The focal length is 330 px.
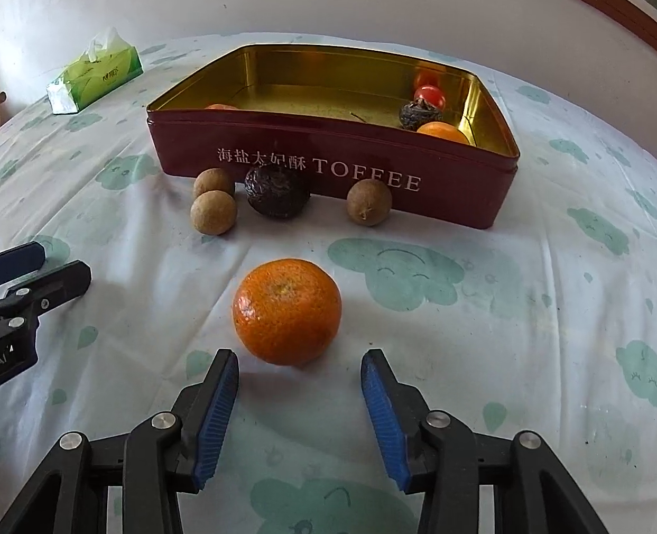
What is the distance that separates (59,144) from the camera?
0.839 feet

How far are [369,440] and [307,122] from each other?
0.494ft

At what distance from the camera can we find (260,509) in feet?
0.296

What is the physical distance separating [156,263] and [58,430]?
0.101 meters

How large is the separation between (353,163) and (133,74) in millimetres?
438

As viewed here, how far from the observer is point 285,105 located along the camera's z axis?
0.904ft

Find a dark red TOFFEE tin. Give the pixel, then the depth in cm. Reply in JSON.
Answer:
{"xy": [331, 169], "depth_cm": 17.8}

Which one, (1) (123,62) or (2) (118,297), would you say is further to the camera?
(1) (123,62)

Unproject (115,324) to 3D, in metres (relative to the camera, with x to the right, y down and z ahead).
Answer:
(-0.102, 0.028, 0.131)

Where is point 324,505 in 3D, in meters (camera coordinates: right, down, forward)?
(0.001, 0.084, 0.093)

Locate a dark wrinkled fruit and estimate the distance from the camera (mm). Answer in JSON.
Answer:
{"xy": [277, 191], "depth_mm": 165}

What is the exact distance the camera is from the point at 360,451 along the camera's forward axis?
10.7 cm

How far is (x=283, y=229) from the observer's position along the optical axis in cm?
17.3

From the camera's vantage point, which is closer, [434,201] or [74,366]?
[74,366]

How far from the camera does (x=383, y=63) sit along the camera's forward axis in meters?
0.271

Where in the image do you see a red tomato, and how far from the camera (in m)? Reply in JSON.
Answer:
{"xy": [429, 95], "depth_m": 0.257}

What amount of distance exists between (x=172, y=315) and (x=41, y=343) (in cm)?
8.2

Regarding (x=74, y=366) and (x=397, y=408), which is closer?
(x=397, y=408)

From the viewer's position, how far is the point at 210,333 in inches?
5.23

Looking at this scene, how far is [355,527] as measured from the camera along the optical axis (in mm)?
88

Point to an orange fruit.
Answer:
(442, 132)
